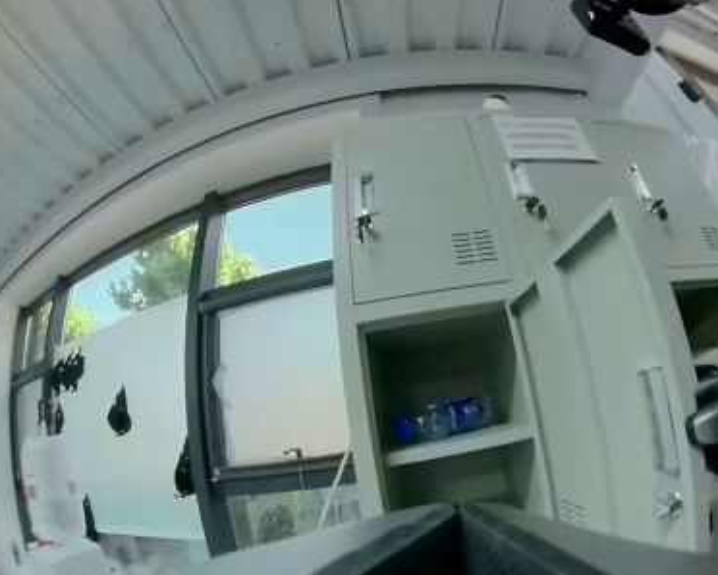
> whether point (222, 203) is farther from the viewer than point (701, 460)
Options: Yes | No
Yes
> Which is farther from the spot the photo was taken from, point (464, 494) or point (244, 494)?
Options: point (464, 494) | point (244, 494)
point (244, 494)
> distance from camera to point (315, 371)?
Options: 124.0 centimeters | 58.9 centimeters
124.0 centimeters
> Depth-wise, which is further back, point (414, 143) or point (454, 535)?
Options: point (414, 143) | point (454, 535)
point (414, 143)
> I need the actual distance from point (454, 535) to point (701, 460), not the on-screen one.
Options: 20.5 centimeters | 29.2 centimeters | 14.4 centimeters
20.5 centimeters
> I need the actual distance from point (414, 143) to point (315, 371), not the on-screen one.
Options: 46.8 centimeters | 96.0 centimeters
96.0 centimeters
